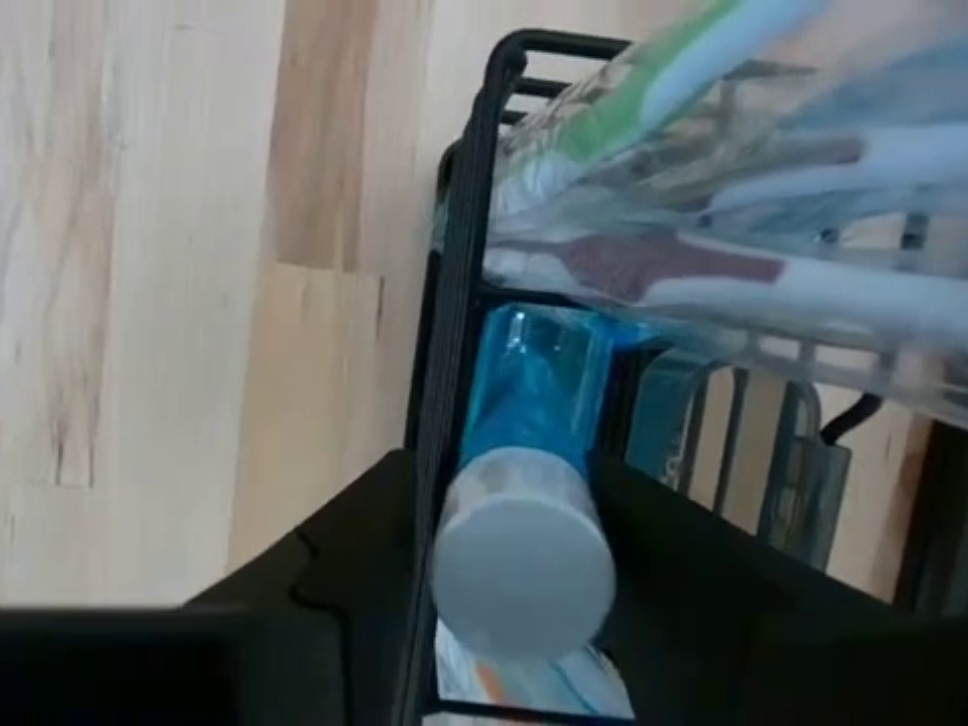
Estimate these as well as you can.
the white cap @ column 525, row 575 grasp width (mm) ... 20
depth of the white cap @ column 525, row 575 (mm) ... 75
